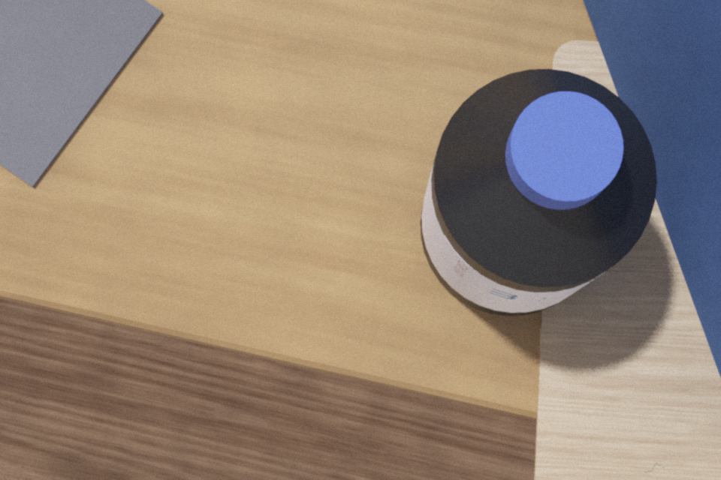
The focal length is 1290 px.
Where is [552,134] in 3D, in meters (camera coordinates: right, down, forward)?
(0.051, -0.028, 0.344)

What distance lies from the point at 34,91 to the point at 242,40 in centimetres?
8.1

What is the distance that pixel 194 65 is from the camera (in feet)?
1.608

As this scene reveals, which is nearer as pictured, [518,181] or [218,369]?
[518,181]

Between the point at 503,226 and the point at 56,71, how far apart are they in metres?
0.205

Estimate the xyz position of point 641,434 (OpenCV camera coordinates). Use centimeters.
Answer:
(10.2, 7.1, 46.7)

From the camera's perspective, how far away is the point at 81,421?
53.15 inches

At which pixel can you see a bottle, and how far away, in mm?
[535,191], 342 mm

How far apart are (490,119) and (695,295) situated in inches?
5.46

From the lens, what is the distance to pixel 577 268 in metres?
0.375

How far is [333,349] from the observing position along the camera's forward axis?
474mm

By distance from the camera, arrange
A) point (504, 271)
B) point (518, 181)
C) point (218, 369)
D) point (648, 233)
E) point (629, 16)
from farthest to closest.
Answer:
point (218, 369) → point (648, 233) → point (629, 16) → point (504, 271) → point (518, 181)

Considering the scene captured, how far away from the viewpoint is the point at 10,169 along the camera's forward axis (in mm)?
482

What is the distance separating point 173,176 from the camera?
1.587ft

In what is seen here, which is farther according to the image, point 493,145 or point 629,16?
point 629,16

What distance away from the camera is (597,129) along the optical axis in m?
0.344

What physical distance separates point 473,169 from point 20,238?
0.195 metres

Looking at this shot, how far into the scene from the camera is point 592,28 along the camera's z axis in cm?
49.2
